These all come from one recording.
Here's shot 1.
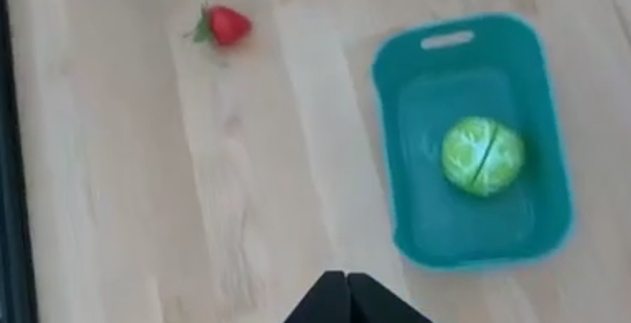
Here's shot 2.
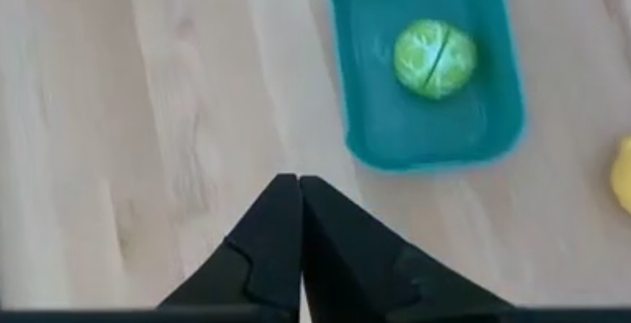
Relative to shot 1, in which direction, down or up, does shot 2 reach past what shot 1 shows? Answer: Down
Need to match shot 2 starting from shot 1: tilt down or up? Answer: Down
